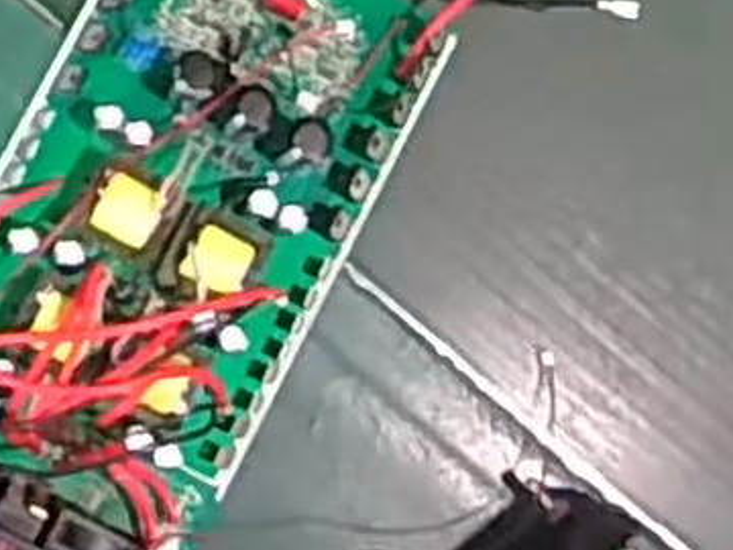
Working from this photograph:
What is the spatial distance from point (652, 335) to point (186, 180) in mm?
278

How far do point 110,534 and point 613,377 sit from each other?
0.967ft

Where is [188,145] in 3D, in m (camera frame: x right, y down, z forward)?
(-0.091, -0.066, 0.726)

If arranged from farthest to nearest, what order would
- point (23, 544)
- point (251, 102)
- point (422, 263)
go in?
point (422, 263) → point (251, 102) → point (23, 544)

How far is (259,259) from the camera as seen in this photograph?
0.73m

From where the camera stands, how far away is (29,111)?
28.61 inches

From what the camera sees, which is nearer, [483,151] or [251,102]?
[251,102]

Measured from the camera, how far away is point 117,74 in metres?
0.73

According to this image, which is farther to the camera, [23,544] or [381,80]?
[381,80]

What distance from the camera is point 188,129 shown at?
729mm

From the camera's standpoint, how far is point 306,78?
29.88 inches

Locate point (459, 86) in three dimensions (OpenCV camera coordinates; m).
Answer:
(0.050, -0.103, 0.789)

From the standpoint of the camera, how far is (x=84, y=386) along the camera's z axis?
2.244 ft

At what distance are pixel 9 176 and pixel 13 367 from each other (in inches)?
3.92

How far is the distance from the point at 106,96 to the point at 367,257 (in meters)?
0.16

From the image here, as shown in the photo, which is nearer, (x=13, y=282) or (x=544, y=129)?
(x=13, y=282)

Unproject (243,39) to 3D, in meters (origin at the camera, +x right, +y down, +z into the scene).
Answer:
(-0.065, -0.124, 0.755)

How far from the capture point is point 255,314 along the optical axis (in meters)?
0.75

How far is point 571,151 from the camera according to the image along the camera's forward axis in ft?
2.63

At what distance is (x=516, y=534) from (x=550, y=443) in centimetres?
5.7

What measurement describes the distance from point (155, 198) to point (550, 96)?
23.3cm

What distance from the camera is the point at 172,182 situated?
70.6 cm

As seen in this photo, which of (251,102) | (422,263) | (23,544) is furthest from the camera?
(422,263)
